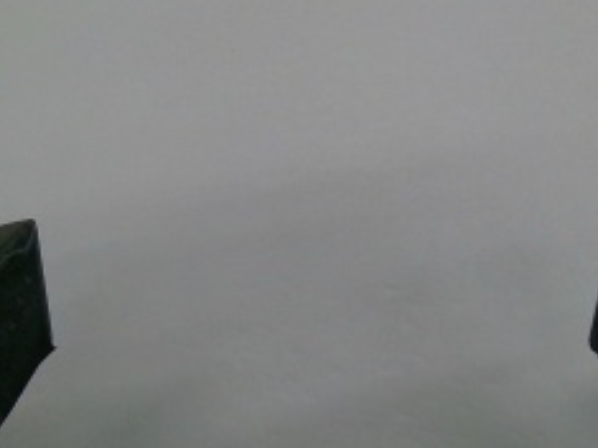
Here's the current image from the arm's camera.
Prompt: From where this photo was taken, how far away is the surface at (120, 439) (cm)? A rough figure will do.
Response: Roughly 12 cm from the viewpoint.

Prompt: Taking depth into account, what's the distance between the surface at (265, 123) and the surface at (133, 52) (cm)? A rough figure will do.
Response: 6 cm or so.

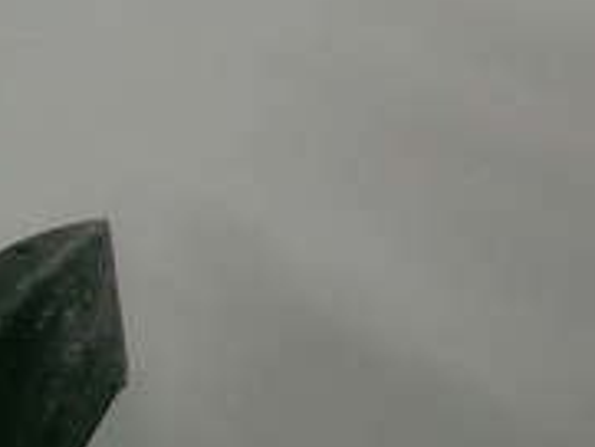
Prompt: From where this photo was taken, how far away is the surface at (149, 287) (cm)? A rough figure will do.
Response: Roughly 12 cm from the viewpoint.

Prompt: Taking depth into account, what's the distance between the surface at (353, 284) and the surface at (123, 297) (cm)? A rough figure will do.
Response: 4 cm or so.

